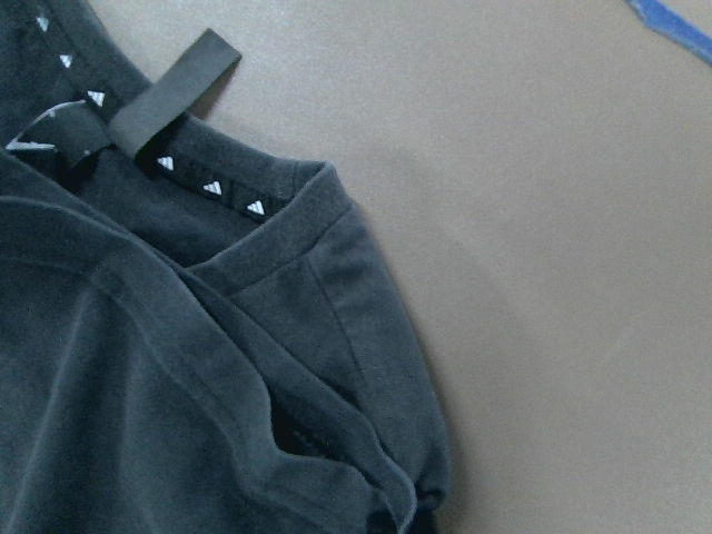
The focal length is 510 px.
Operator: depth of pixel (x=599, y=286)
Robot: Approximately 7 inches.
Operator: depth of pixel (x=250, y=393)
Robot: Approximately 7 inches.
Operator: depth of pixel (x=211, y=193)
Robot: Approximately 7 inches.
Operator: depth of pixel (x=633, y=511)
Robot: Approximately 6 inches.
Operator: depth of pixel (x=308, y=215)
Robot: Approximately 7 inches.
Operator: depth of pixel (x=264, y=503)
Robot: Approximately 7 inches.
